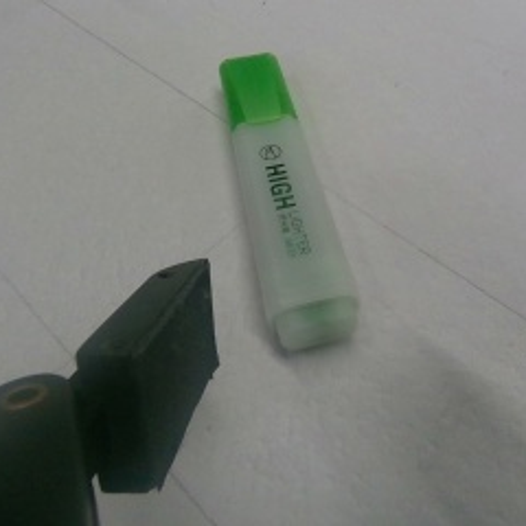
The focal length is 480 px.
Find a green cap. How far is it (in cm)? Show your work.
Pixel: (257, 95)
Edges: (226, 95), (284, 83)
Size in the image = √((284 - 226)² + (95 - 83)²) = 59 px
Real size ≈ 2.2 cm
Distance from the camera = focal length × real size / size in the image = 480 × 2.2 / 59 = 17.9 cm
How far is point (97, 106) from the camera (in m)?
0.192
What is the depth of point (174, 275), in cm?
8.9
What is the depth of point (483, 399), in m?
0.125
